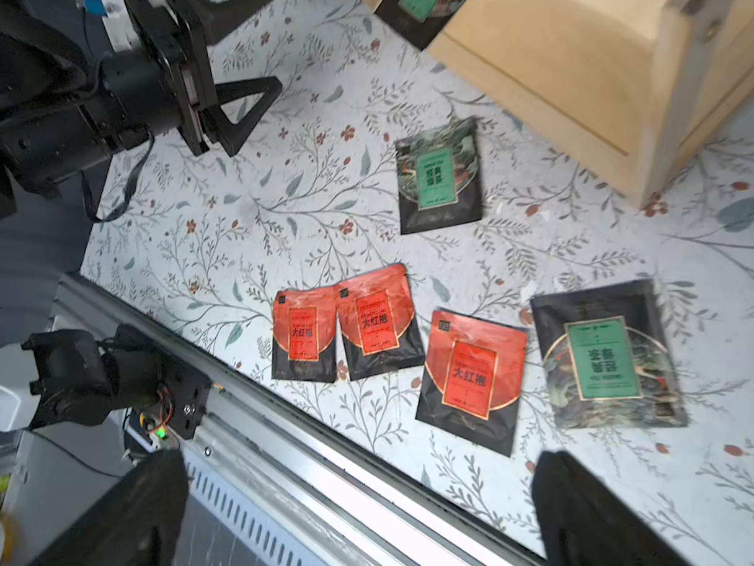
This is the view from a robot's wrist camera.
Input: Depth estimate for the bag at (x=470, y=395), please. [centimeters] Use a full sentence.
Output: Relative to the camera, the bag at (x=470, y=395) sits at a depth of 33.8 cm.
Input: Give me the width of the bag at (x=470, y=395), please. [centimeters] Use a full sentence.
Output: A grasp on the bag at (x=470, y=395) requires a jaw opening of about 7.8 cm.
